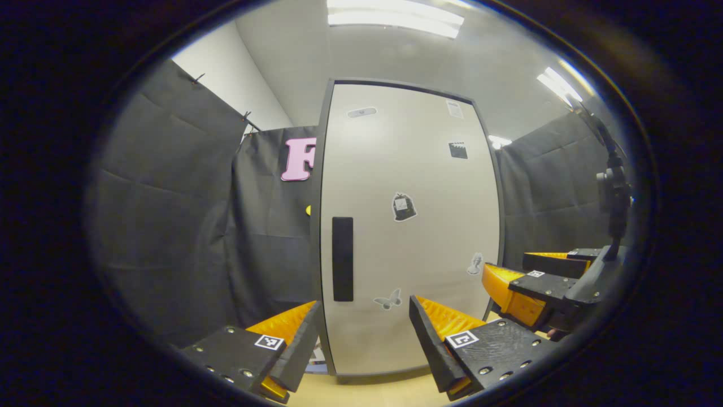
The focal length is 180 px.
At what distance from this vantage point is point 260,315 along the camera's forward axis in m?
0.74

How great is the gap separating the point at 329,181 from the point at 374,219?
0.11 m

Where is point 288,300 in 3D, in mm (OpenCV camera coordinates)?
(-400, 592, 812)

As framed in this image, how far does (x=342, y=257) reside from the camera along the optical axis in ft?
0.91

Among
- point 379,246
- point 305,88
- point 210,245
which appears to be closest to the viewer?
point 379,246

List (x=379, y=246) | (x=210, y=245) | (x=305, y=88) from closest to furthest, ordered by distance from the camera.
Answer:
(x=379, y=246) < (x=210, y=245) < (x=305, y=88)

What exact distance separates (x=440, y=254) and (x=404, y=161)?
204 mm

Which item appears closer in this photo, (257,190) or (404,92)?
(404,92)

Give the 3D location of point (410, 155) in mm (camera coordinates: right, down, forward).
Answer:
(93, -106, 317)

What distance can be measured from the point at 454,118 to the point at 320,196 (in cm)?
36.9

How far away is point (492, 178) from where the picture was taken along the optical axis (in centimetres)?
32.5

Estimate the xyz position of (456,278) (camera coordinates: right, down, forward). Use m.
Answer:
(0.186, 0.160, 0.290)

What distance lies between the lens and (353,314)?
0.27 m

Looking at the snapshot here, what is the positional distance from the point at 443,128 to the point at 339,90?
0.26 meters

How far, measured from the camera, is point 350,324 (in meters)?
0.27

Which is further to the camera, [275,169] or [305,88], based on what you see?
[305,88]

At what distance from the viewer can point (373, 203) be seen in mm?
300

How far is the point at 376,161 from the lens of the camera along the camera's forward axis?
12.28 inches

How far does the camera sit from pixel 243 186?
3.108 feet

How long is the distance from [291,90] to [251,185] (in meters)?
2.14

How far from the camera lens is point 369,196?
302 millimetres

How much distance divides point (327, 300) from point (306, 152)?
1089mm
